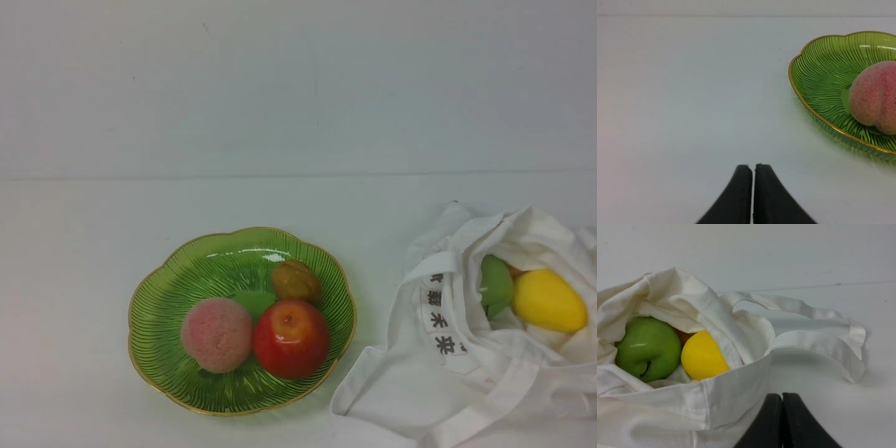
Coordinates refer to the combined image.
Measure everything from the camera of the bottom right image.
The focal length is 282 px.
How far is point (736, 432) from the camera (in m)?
0.290
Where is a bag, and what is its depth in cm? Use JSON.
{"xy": [671, 407], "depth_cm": 24.9}
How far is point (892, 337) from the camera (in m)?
0.418
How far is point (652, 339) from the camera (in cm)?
32.1
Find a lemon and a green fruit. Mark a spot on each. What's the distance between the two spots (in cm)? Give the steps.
Lemon: at (702, 356), depth ≈ 32.3 cm
Green fruit: at (648, 349), depth ≈ 31.8 cm
Gap across the image ≈ 6.0 cm
Depth gap = 32.3 - 31.8 = 0.5 cm
Straight-line distance = sqrt(gap across the image^2 + depth gap^2) = sqrt(6.0^2 + 0.5^2) = 6.0 cm
